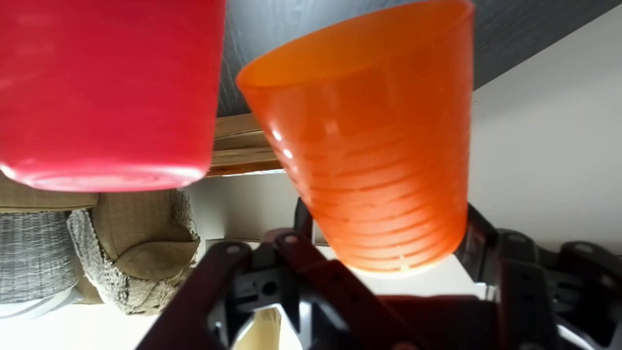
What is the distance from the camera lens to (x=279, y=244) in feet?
0.390

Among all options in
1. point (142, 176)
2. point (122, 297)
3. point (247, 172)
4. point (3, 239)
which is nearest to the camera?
point (142, 176)

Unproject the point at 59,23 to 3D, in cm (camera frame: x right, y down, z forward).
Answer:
(-5.9, -3.6, 8.3)

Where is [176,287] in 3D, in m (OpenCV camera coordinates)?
(-0.471, 0.378, 1.220)

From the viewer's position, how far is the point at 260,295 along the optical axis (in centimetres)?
11.7

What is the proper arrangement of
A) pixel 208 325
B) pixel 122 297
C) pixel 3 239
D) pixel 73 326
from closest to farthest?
pixel 208 325, pixel 3 239, pixel 122 297, pixel 73 326

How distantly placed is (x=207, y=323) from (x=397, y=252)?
0.066 m

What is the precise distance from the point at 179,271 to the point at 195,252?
87 millimetres

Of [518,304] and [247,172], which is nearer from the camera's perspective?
[518,304]

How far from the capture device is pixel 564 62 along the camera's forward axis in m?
0.400

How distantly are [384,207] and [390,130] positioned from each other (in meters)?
0.028

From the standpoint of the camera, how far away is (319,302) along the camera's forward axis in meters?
0.091

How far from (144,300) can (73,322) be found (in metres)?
0.659

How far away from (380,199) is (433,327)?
0.037 metres

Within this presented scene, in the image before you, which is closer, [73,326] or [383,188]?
[383,188]

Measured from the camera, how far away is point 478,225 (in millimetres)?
133

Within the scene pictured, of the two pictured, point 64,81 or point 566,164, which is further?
point 566,164

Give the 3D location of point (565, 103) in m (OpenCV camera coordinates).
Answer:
(0.293, -0.085, 0.415)

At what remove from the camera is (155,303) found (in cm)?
122.9

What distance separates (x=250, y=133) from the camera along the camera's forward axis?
12.87 inches

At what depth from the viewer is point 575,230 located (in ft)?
1.435

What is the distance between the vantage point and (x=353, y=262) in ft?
0.437

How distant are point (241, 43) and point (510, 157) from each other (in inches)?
16.54
